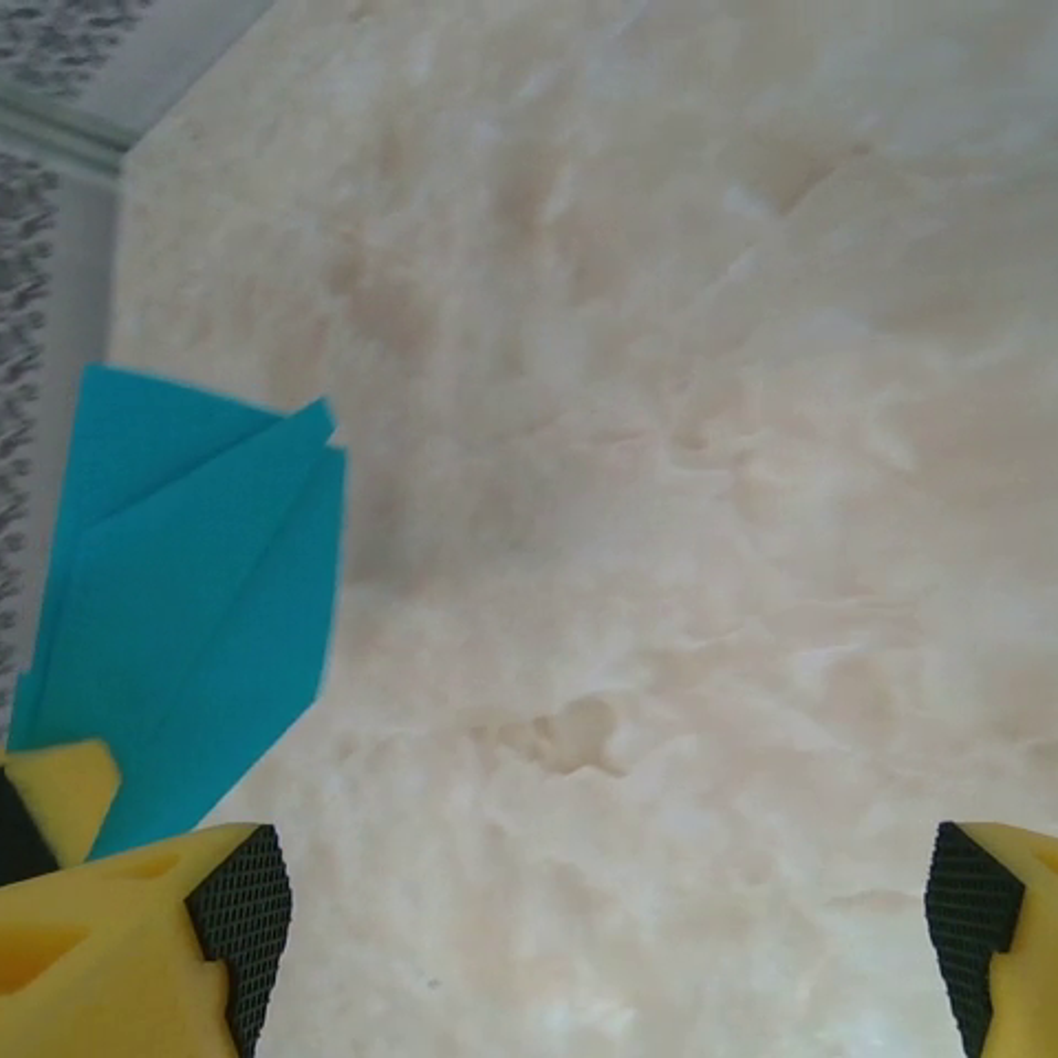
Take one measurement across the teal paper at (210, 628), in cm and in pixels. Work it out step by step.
Physical size ≈ 9.0 cm
Edge pixels: (48, 596), (324, 651)
Apparent size = sqrt((324 - 48)^2 + (651 - 596)^2) = 281 px
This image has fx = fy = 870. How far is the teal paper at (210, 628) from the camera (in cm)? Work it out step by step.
Depth = focal length * physical size / apparent size = 870 * 9.0 / 281 = 27.9 cm
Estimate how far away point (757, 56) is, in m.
0.277
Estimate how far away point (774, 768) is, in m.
0.249
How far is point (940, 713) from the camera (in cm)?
21.9
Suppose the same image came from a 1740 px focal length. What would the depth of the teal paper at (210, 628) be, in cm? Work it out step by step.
Depth = focal length * physical size / apparent size = 1740 * 9.0 / 281 = 55.7 cm
